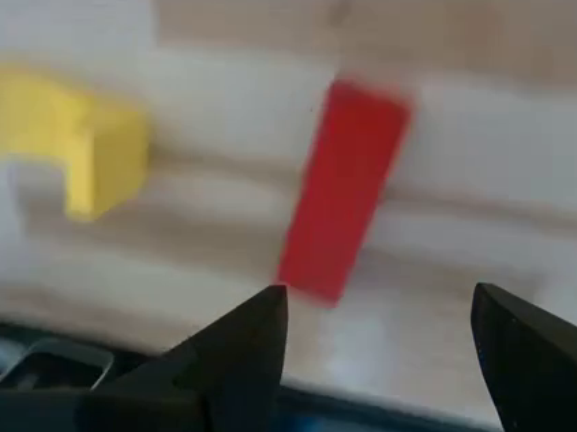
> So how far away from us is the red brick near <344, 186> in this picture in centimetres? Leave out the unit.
13.7
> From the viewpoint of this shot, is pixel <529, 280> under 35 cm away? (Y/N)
Y
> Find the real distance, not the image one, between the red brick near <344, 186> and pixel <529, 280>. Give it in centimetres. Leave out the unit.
7.5
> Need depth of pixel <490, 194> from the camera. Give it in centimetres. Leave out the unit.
13.6
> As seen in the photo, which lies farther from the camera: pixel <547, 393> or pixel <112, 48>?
pixel <112, 48>
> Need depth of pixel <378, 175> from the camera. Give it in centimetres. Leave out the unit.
13.2
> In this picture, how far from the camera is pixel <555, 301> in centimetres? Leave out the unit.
14.8
